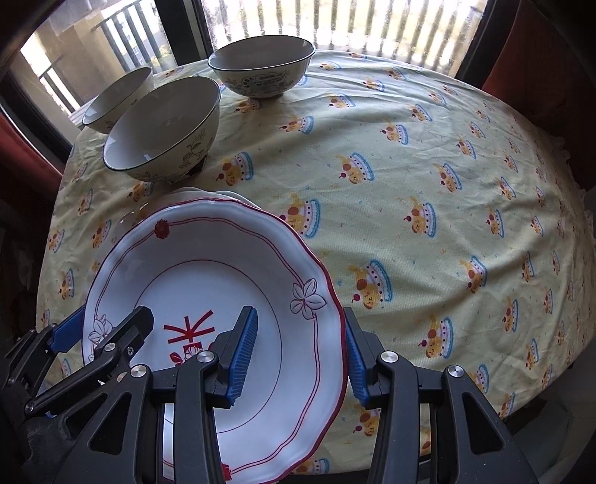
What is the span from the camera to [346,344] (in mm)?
95

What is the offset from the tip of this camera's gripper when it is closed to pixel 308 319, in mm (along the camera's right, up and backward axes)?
(5, 6, 21)

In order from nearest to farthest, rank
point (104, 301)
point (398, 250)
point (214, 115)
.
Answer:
point (104, 301), point (214, 115), point (398, 250)

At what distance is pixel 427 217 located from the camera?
0.645ft

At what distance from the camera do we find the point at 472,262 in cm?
18.2

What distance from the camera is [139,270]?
5.31 inches

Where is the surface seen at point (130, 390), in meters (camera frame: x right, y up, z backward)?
(-0.057, -0.047, -0.053)

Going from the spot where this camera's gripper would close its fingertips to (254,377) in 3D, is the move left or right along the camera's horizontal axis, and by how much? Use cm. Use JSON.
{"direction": "left", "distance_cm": 2.5}

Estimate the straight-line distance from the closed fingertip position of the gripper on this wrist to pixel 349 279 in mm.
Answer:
69

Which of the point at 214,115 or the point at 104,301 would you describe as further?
the point at 214,115

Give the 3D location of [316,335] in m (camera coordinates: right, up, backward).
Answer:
(0.010, -0.038, -0.103)

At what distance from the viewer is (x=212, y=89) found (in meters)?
0.162

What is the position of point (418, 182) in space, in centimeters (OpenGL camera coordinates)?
(12.8, 7.6, -20.8)

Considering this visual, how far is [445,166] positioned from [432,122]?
0.085m

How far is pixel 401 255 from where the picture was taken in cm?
18.6

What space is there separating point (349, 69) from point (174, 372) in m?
0.418

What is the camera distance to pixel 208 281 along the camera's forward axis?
5.47 inches

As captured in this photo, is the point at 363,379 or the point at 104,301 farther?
the point at 104,301

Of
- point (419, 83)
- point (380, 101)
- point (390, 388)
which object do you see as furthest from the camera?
point (419, 83)

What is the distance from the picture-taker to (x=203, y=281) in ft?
0.457

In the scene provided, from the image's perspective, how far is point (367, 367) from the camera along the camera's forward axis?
0.238 feet

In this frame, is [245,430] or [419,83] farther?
[419,83]

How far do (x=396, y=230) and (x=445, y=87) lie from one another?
358 mm

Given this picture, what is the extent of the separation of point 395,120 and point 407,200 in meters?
0.124

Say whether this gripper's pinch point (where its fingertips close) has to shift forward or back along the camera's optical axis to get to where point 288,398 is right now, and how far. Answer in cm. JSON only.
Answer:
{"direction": "back", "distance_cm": 2.9}

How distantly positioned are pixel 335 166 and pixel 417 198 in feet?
0.290

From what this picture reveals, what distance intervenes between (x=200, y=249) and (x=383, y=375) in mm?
126
